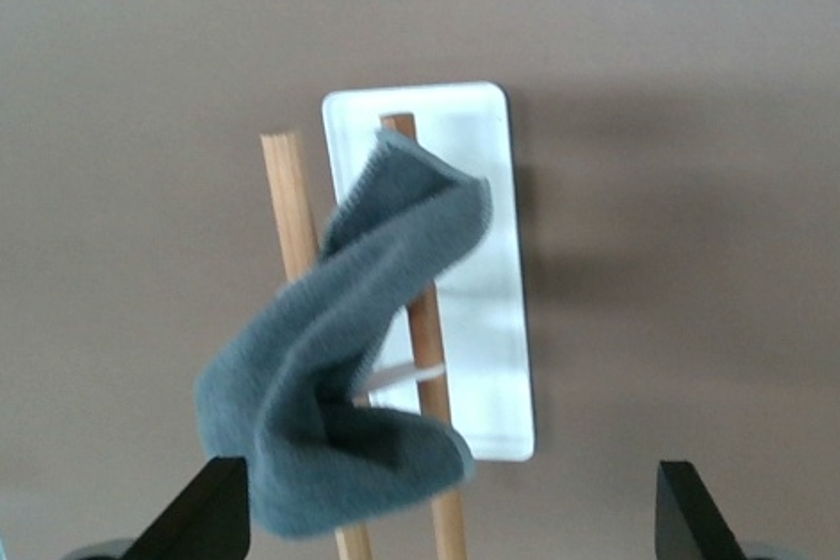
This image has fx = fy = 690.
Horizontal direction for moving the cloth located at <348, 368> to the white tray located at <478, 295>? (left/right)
Right
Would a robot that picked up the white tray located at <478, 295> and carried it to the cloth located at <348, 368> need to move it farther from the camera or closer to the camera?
Closer
